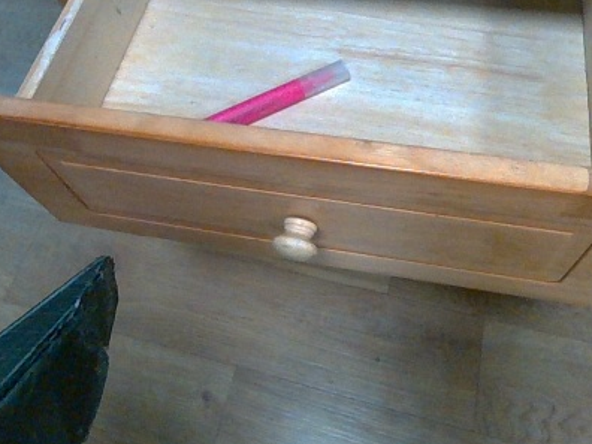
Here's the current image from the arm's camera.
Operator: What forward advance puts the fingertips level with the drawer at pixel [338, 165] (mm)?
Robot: Roughly 149 mm.
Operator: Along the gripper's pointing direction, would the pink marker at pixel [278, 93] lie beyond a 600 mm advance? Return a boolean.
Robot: false
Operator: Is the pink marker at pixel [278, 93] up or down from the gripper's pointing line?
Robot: Move the gripper down.
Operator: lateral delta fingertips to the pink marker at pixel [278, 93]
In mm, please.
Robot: Approximately 24 mm left.
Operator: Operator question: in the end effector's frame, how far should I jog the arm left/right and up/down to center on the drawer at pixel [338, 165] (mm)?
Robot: The gripper should go 8 mm right and 74 mm down.
